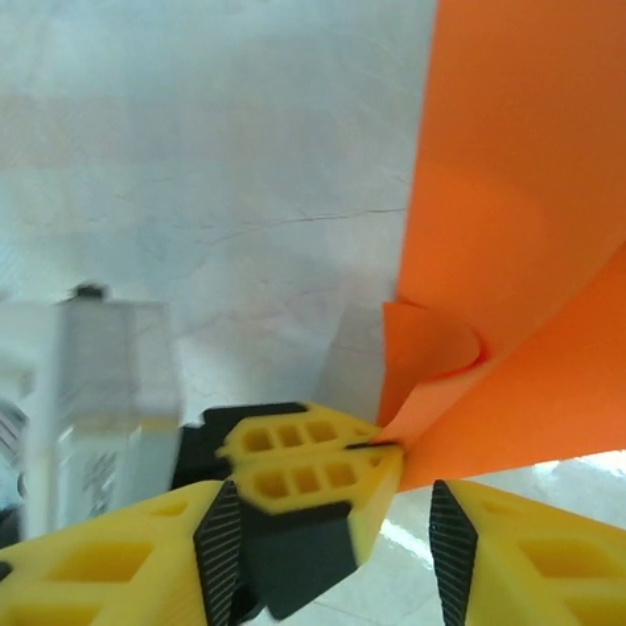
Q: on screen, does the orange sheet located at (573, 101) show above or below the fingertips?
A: The orange sheet located at (573, 101) appears above the fingertips in the shot.
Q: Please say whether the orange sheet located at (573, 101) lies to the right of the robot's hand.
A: yes
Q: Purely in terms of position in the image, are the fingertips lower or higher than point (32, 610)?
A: In the image, the fingertips appear higher than point (32, 610).
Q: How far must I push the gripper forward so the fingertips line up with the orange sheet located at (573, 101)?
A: The orange sheet located at (573, 101): 0.07 m.
